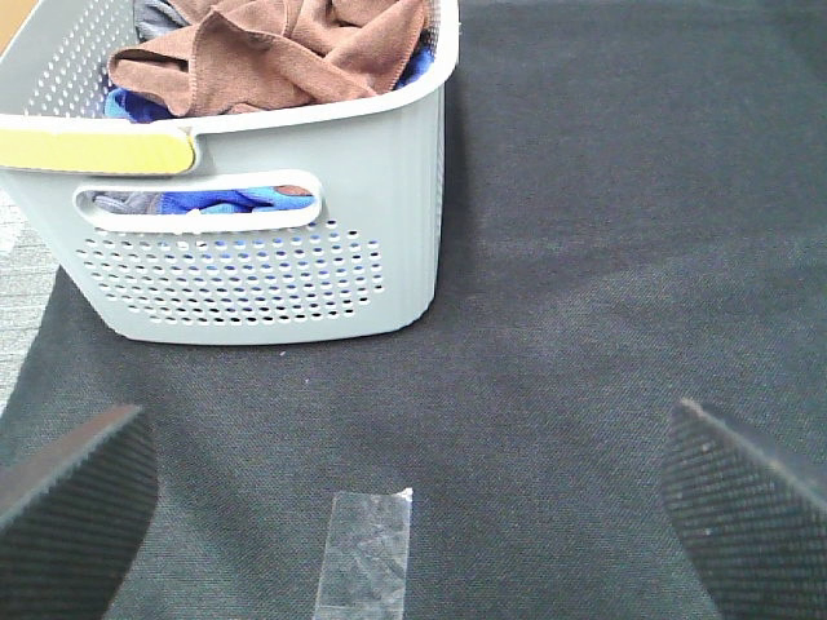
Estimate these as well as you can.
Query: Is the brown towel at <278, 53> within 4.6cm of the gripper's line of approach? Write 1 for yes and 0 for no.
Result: 0
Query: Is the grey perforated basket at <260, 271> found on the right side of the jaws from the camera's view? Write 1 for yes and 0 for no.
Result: 0
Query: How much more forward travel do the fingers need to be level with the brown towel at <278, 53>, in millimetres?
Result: 360mm
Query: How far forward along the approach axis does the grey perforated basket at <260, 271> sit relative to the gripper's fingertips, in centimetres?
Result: 23.9cm
